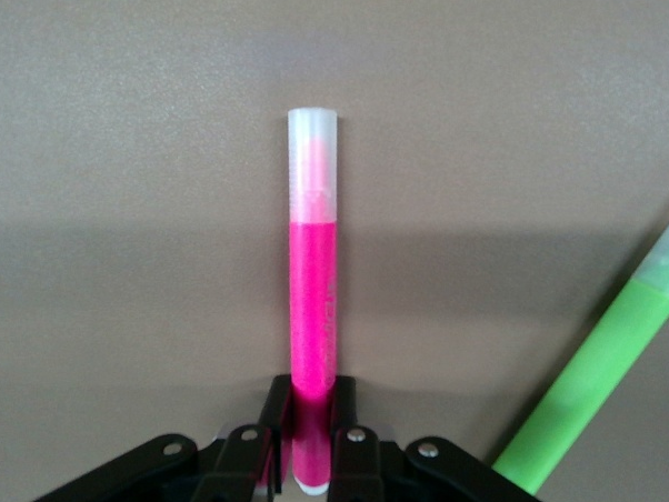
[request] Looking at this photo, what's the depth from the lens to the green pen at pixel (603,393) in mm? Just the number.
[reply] 141
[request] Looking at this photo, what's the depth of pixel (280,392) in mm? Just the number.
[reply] 145
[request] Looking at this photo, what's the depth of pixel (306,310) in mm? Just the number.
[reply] 137
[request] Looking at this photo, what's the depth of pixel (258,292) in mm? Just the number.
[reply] 153
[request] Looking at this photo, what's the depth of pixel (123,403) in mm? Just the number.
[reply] 164
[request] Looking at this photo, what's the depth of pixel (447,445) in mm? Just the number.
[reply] 111
